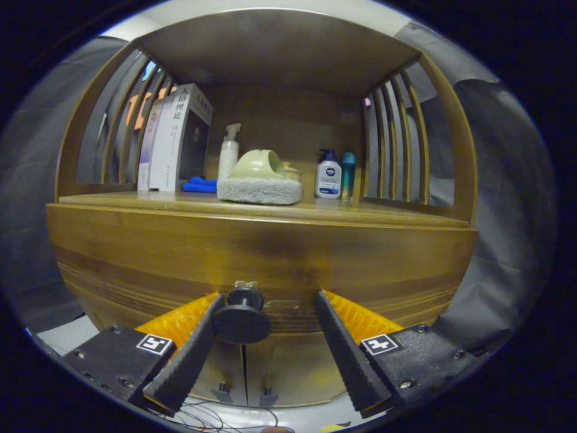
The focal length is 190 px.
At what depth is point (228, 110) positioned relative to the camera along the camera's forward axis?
0.434m

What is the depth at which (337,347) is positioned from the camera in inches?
3.18

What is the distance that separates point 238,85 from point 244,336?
24.50 inches

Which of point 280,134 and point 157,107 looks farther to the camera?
point 280,134

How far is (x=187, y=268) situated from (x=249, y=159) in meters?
0.121

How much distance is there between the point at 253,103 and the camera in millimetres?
437

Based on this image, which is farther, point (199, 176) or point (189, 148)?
point (199, 176)

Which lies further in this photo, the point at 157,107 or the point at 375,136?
the point at 375,136

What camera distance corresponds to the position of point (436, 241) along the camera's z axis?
15.3 centimetres

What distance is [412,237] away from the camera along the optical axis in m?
0.148

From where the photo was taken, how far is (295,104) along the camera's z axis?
448mm

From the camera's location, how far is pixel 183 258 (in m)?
0.129

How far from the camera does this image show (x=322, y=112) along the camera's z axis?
45.7 centimetres

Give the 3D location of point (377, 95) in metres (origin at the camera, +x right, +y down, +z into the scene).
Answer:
(0.236, -0.350, 0.355)

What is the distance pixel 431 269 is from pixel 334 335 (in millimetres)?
146

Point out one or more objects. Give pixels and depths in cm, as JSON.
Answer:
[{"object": "green dish", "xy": [259, 163], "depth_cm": 16.5}, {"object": "blue cloth", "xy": [199, 185], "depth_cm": 31.5}, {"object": "sponge", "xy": [259, 191], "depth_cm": 15.2}]

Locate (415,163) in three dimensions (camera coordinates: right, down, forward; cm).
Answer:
(24.1, -11.4, 29.2)

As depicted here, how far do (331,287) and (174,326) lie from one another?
0.121m
